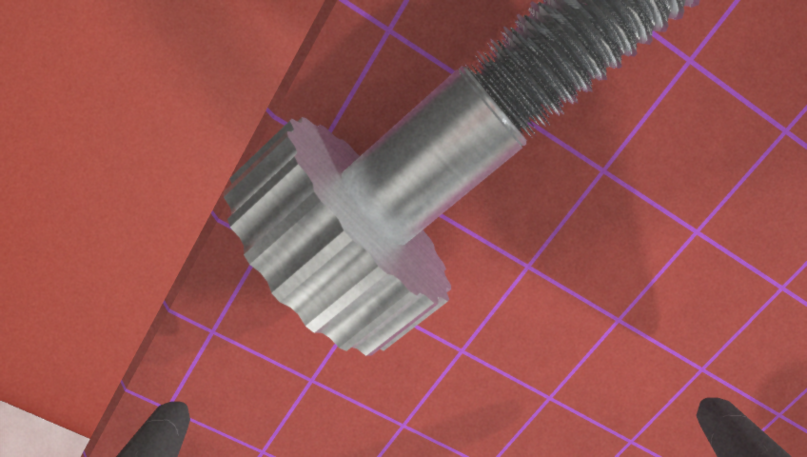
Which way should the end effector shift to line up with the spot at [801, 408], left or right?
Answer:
Right
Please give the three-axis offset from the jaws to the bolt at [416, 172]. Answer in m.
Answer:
Left 0.006 meters, up 0.050 meters, back 0.004 meters
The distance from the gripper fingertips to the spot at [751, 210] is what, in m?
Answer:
0.073 meters
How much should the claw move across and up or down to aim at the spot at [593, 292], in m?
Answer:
Right 0.032 meters, up 0.014 meters
